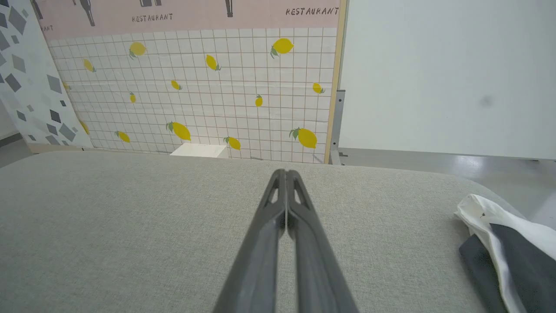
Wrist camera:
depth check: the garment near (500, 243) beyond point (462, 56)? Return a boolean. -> False
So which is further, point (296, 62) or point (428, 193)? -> Point (296, 62)
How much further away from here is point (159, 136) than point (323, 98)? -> ~22.3 centimetres
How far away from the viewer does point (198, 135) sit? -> ~102.6 centimetres
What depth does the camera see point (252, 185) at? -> ~36.5 centimetres
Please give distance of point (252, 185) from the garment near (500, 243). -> ~32.2 centimetres
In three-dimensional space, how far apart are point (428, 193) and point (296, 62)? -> ~63.0 centimetres
